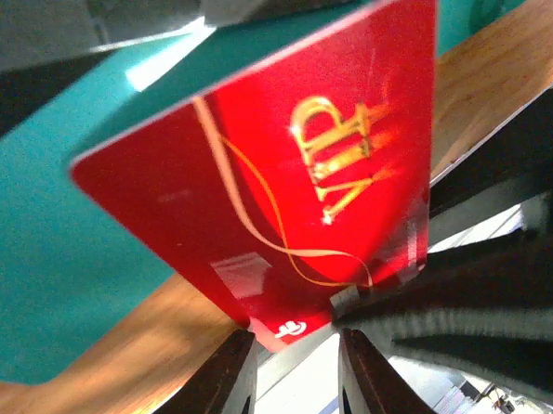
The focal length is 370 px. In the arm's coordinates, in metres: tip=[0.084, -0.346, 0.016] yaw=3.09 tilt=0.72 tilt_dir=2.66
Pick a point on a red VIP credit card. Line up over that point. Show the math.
Red VIP credit card: pixel (277, 187)
Going straight down, the gripper lands at: (279, 328)
Gap right in the picture ≈ 0.001 m
Gap up in the picture ≈ 0.048 m
Picture right, in the arm's axes = (cos(yaw), sin(yaw)) = (cos(3.09), sin(3.09)) = (-0.999, 0.052)
Picture up, in the arm's axes = (-sin(yaw), cos(yaw)) = (-0.052, -0.999)
Move = gap right · picture right + gap up · picture up = 0.001 · (-0.999, 0.052) + 0.048 · (-0.052, -0.999) = (-0.003, -0.048) m
New position = tip + move = (0.084, -0.346) + (-0.003, -0.048) = (0.081, -0.394) m
Distance to move = √((-0.003)² + (-0.048)²) = 0.048 m
Lined up to begin with (within 0.02 m)? 0.048 ≥ 0.02, so no
